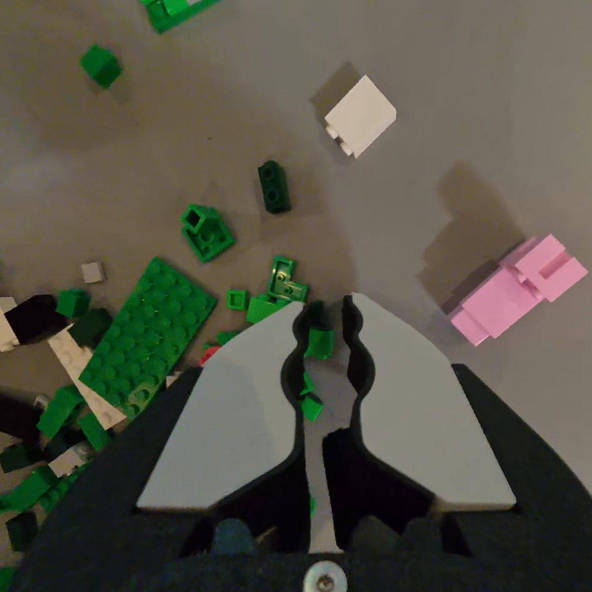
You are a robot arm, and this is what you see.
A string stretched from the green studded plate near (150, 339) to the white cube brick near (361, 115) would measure 0.119 m.
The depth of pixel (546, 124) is 0.124 m.
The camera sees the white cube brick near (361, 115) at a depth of 0.133 m.
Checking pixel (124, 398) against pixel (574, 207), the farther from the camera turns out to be pixel (124, 398).
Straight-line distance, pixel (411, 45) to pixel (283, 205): 0.070 m.
